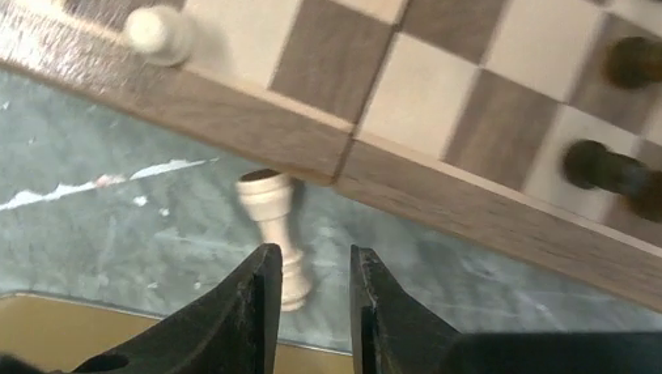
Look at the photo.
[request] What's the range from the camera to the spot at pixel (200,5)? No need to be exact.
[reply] about 16 cm
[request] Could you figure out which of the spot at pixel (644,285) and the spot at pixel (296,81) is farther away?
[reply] the spot at pixel (644,285)
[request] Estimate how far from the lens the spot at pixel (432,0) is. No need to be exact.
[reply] about 16 cm
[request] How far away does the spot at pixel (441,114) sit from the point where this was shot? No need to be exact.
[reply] about 17 cm
